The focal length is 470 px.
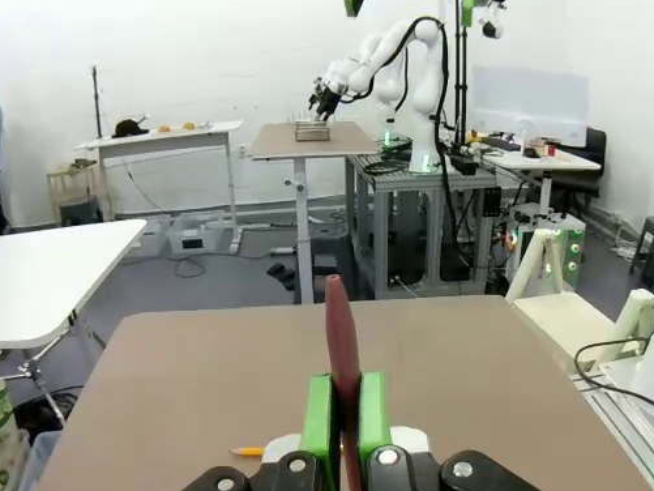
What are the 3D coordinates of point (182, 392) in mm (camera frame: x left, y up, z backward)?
(172, -171, -524)

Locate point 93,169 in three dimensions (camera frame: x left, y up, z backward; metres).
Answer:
(1.793, 0.605, -3.321)

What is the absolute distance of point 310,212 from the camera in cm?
393.2

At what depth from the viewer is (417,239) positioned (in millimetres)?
2779

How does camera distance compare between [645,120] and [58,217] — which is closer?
[645,120]

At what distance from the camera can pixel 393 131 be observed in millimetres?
3138

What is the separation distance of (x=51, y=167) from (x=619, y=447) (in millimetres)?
4348

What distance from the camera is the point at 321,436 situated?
0.393 ft

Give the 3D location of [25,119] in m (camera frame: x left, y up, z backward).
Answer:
(2.636, 1.138, -3.475)

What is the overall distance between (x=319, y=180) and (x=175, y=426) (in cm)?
360.5

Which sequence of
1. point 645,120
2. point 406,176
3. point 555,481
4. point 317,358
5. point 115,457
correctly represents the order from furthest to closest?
point 645,120, point 406,176, point 317,358, point 115,457, point 555,481

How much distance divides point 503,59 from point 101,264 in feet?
12.07

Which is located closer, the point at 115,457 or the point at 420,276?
the point at 115,457

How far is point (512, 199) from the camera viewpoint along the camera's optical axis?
270.7cm

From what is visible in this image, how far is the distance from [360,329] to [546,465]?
1.043ft

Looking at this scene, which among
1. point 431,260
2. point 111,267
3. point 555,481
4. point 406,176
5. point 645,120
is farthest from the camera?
point 645,120

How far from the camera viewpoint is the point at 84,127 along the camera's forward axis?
11.737 feet

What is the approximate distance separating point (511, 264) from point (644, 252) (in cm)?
129.5

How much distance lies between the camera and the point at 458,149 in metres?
2.53

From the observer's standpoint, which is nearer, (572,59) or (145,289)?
(145,289)

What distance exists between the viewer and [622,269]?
2.94m

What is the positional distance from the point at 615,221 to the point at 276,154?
275.9 centimetres

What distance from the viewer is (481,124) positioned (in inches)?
94.88
